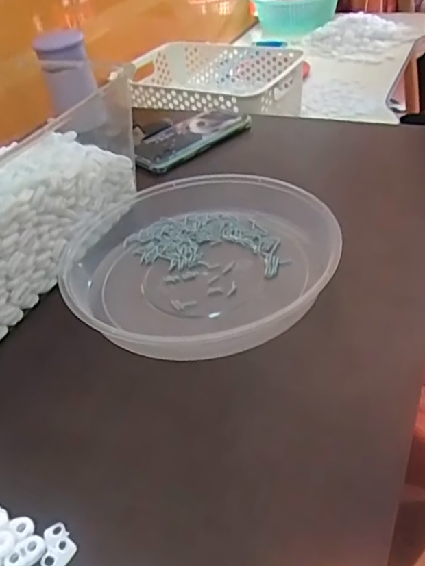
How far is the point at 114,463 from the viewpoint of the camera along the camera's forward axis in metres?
0.367

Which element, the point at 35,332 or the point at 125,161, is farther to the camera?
the point at 125,161

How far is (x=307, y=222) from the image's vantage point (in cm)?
50.6

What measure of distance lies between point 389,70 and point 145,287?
912 mm

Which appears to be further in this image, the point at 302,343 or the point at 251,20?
the point at 251,20

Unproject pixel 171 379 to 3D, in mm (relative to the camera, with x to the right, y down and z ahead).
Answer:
(-30, 70, 405)

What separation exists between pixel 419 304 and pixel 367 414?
0.386 ft

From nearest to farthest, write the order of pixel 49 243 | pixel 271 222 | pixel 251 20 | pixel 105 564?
1. pixel 105 564
2. pixel 49 243
3. pixel 271 222
4. pixel 251 20

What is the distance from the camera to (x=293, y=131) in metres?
0.713

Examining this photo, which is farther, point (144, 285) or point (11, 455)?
point (144, 285)

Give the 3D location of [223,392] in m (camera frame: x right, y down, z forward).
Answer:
(0.008, 0.076, 0.385)

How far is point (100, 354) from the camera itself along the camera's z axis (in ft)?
1.433

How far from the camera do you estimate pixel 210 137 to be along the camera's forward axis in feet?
2.300

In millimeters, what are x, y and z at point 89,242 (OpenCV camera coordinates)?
(-121, -40, 545)

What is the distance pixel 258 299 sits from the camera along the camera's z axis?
0.460 metres

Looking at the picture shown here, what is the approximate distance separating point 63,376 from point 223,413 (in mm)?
135

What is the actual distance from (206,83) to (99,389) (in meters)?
0.826

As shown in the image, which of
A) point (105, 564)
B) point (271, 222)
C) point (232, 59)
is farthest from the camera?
point (232, 59)

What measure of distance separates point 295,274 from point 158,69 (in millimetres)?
754

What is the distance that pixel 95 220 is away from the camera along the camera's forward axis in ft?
1.783

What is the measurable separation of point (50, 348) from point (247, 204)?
0.787 ft

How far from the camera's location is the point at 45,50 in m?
0.738

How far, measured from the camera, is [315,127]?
71.8cm
